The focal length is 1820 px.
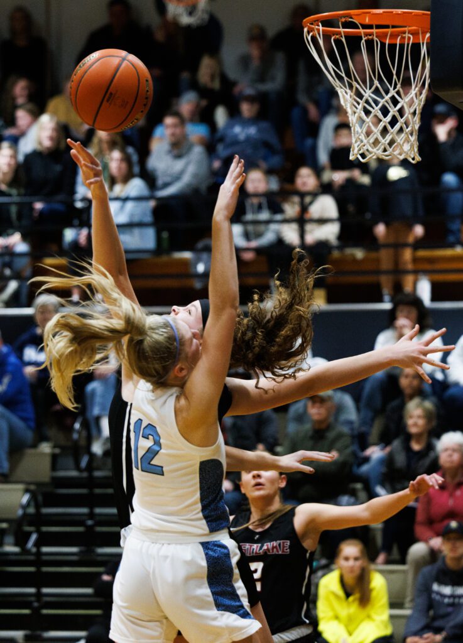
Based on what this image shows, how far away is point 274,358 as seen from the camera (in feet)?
20.2

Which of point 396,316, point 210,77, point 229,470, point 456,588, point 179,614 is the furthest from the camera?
point 210,77

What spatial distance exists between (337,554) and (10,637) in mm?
2529

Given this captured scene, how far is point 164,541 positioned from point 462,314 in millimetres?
10018

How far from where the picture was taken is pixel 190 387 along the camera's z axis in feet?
17.6

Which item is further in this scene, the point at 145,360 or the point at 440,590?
the point at 440,590

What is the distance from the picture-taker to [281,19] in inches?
845

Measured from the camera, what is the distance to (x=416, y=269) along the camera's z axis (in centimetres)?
1619

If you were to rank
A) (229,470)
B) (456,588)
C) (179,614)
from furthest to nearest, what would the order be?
(456,588) → (229,470) → (179,614)

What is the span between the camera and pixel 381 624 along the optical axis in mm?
10868

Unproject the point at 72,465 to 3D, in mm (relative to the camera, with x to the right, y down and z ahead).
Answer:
(-1274, 1156, 14595)

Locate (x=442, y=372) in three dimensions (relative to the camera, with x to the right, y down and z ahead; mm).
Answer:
(1589, 381, 13703)

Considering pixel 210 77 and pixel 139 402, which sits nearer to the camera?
pixel 139 402

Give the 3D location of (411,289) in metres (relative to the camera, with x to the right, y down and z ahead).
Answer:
(1.52, -0.27, 15.37)

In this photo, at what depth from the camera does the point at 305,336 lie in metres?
6.19

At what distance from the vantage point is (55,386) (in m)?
5.59

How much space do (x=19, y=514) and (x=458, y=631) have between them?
3589 millimetres

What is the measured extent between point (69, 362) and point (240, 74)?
15.4m

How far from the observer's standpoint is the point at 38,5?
73.6 ft

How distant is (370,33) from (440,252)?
822cm

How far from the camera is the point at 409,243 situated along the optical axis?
14.8m

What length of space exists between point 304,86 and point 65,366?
15.2m
